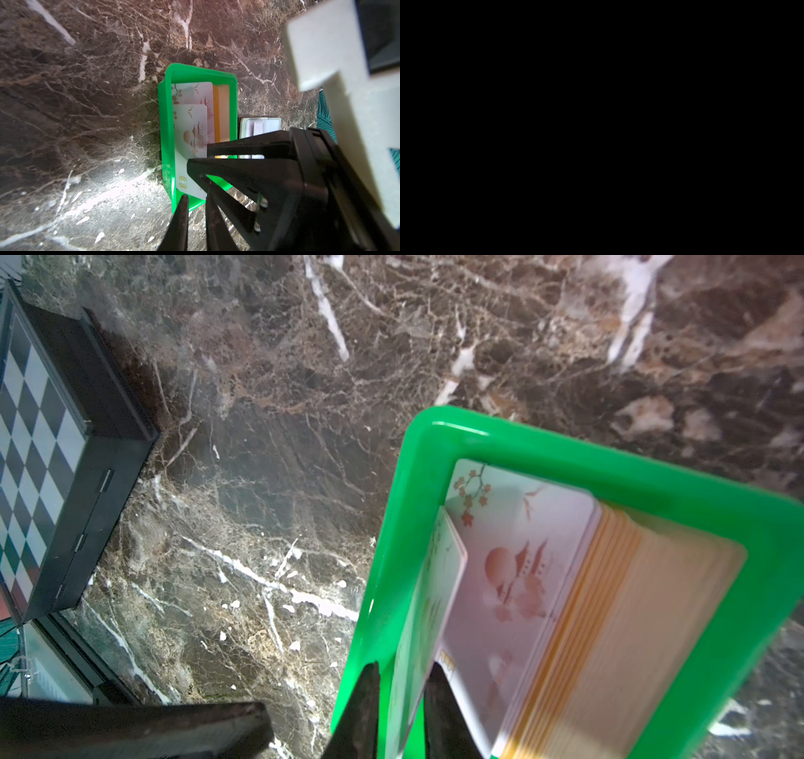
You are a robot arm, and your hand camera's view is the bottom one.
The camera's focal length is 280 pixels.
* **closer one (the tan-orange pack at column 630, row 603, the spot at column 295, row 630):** tan-orange pack at column 630, row 603
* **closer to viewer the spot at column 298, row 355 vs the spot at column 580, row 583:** spot at column 580, row 583
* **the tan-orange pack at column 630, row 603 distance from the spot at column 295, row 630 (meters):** 0.168
